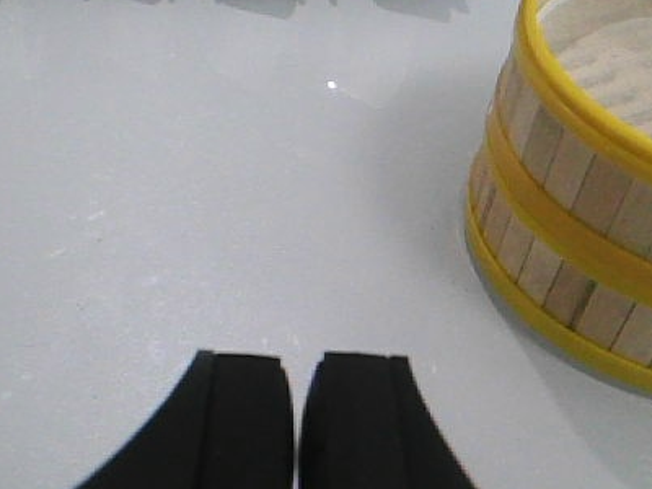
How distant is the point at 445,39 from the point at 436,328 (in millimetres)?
262

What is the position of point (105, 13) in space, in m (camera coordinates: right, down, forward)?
(-0.159, -0.166, 0.570)

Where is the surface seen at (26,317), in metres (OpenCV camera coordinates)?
(-0.145, 0.035, 0.384)

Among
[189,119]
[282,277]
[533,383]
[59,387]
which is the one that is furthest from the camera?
[189,119]

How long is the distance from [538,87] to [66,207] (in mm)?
254

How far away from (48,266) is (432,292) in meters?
0.198

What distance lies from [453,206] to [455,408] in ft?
0.440

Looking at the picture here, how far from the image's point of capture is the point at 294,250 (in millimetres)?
430

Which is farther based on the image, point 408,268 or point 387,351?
point 408,268

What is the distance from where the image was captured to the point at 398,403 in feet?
0.339

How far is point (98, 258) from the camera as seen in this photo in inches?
16.25

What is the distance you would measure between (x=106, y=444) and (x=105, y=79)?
0.265 metres

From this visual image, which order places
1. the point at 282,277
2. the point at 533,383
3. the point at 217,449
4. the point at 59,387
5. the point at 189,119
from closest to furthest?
the point at 217,449 → the point at 59,387 → the point at 533,383 → the point at 282,277 → the point at 189,119

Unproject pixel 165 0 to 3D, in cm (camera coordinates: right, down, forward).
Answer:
(-11.9, -18.1, 58.8)

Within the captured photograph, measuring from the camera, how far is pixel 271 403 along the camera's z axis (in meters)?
0.101

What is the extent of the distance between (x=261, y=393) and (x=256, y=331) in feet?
0.952

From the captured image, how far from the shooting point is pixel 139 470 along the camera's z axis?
0.084m

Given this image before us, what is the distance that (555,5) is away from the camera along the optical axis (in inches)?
16.32

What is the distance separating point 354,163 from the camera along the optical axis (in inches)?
18.96

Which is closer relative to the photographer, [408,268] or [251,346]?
[251,346]

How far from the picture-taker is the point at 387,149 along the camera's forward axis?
49.3 cm

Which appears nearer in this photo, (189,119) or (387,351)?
(387,351)

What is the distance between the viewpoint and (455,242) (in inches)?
17.44
